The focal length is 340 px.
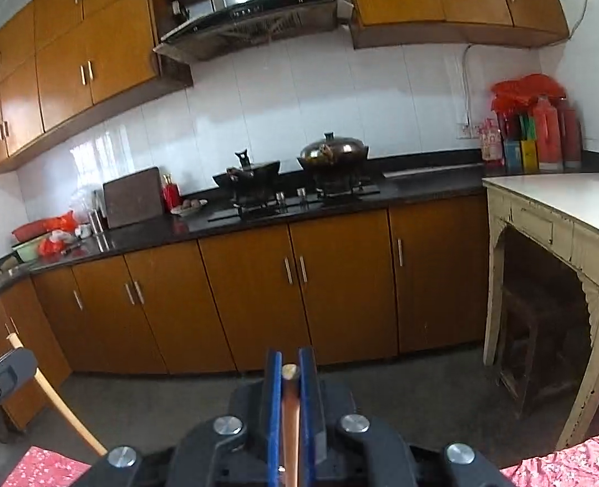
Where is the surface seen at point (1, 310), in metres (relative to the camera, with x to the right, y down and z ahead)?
(-1.523, 0.300, 1.223)

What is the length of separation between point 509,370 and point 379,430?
1.382 m

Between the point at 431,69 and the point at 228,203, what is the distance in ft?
4.153

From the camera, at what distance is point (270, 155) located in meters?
1.737

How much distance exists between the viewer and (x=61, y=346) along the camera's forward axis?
5.243 feet

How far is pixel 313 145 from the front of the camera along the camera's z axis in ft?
4.643

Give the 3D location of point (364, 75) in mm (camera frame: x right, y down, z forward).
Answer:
(330, -863, 1576)

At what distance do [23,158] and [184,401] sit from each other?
1907 millimetres

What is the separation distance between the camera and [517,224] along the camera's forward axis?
896mm

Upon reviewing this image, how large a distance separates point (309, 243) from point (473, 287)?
2.285ft

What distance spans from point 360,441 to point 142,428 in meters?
1.519

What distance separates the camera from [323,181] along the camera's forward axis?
4.765 ft

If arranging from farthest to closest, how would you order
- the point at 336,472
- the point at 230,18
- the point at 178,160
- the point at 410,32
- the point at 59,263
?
the point at 178,160
the point at 59,263
the point at 410,32
the point at 230,18
the point at 336,472

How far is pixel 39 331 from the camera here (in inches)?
57.62

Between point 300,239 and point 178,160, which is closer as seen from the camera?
point 300,239

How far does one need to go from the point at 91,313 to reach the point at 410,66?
2.060 m

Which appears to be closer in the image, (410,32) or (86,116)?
(410,32)

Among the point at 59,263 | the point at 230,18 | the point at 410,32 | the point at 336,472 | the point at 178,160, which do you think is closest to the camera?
the point at 336,472

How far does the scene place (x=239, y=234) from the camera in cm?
128.9

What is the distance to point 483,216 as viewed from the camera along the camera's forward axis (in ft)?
3.846

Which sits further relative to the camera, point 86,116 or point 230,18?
point 86,116

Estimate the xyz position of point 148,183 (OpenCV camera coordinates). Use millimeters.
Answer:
(-851, -353, 1786)

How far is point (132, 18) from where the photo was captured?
1.225m
